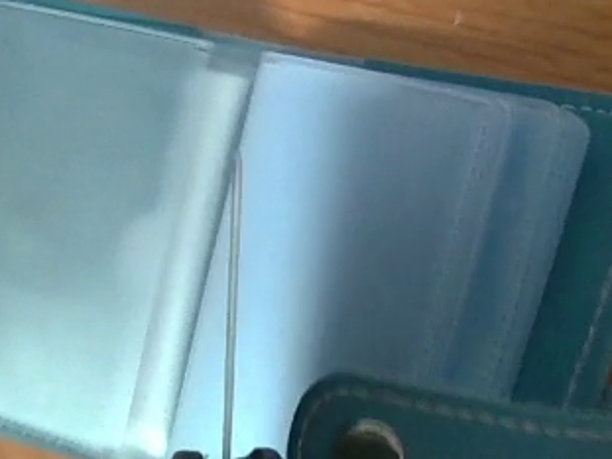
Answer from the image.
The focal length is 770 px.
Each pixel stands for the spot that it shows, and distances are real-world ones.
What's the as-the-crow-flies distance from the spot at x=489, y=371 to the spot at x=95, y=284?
0.09 meters.
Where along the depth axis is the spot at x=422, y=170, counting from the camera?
0.12 meters.
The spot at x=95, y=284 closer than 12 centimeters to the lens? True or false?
False.
